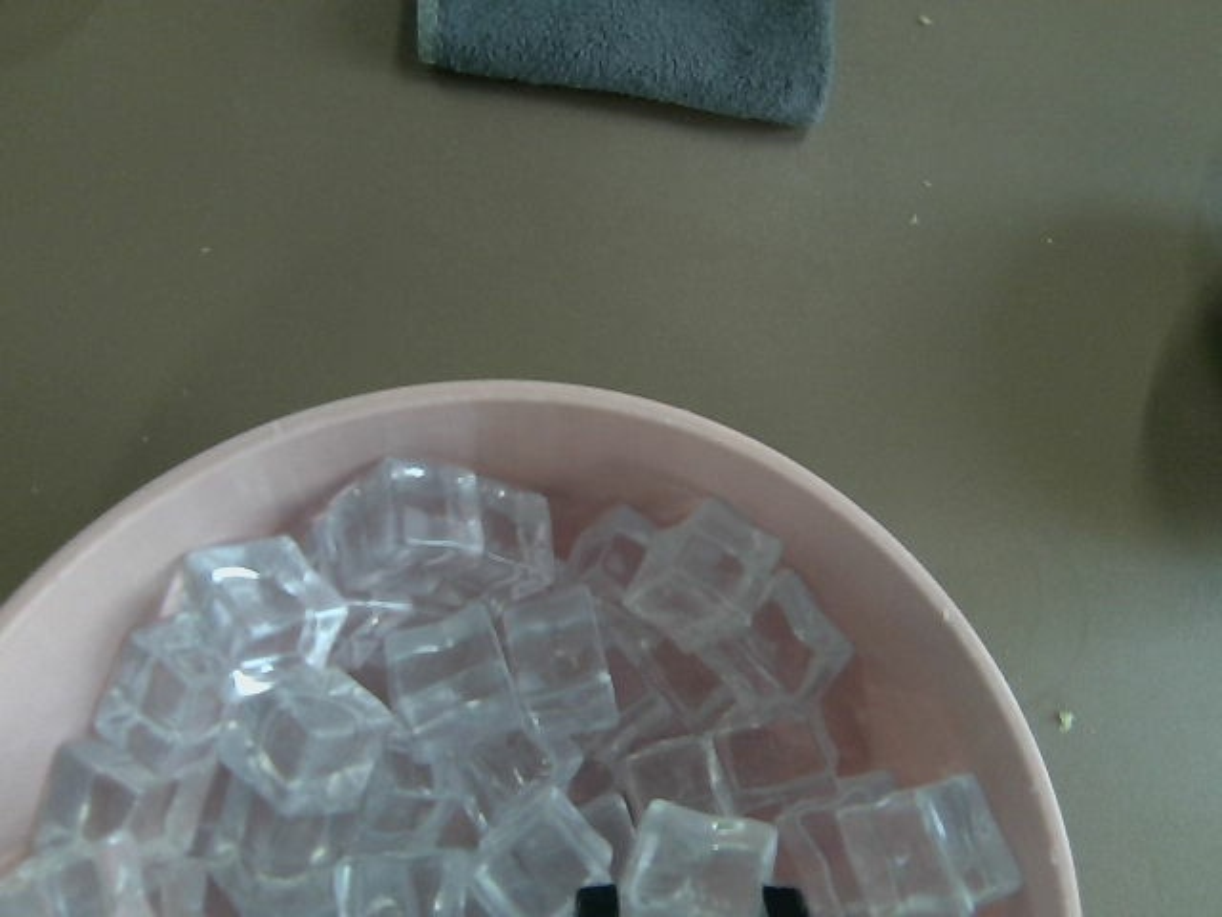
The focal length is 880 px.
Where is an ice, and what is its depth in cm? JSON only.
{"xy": [697, 587], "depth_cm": 18.4}
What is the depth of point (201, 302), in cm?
24.3
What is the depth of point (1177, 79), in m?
0.302
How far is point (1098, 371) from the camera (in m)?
0.283
